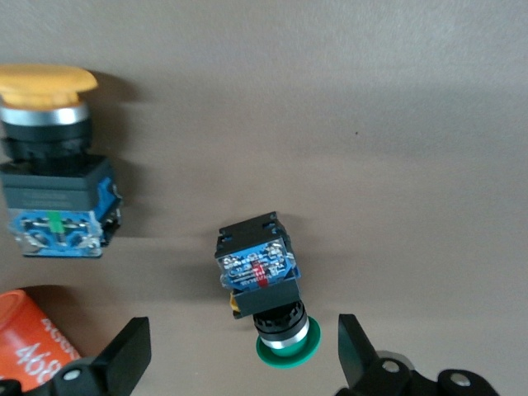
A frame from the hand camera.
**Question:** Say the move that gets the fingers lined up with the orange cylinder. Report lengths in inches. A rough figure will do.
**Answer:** left 4 in, down 1 in

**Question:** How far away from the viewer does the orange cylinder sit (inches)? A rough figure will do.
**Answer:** 6 in

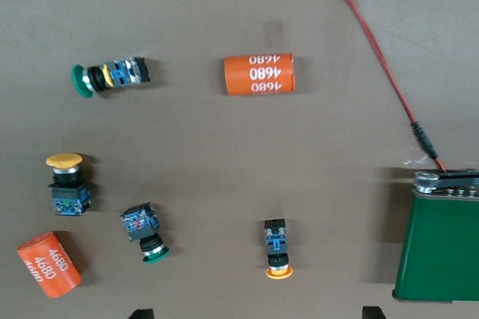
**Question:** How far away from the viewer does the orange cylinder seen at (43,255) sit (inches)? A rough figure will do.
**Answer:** 18 in

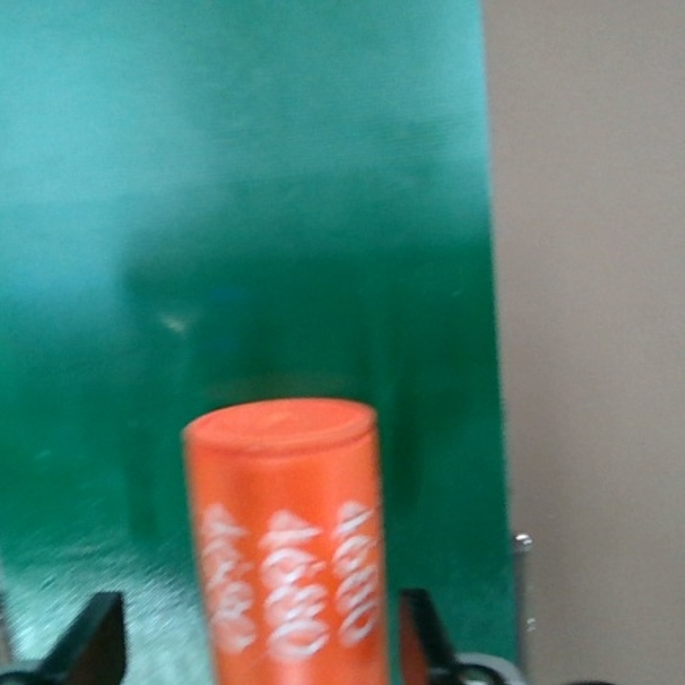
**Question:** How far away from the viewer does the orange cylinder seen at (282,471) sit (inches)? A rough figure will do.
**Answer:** 5 in

